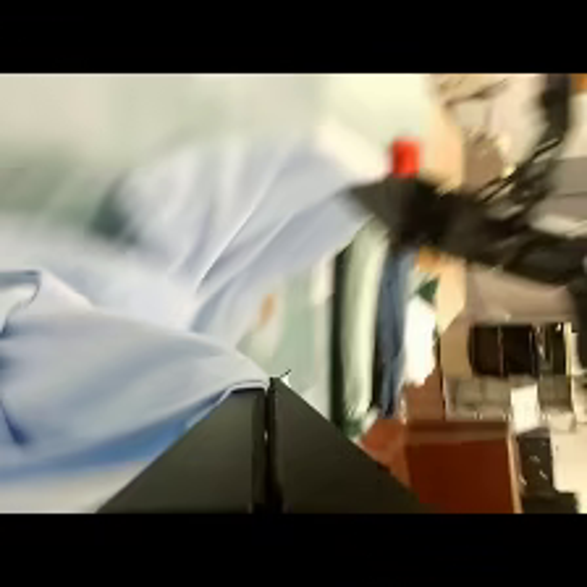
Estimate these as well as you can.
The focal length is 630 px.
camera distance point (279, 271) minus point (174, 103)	26 centimetres
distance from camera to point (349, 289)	107 centimetres
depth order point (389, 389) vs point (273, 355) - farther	point (389, 389)
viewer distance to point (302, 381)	89 centimetres
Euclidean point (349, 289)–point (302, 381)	24 centimetres
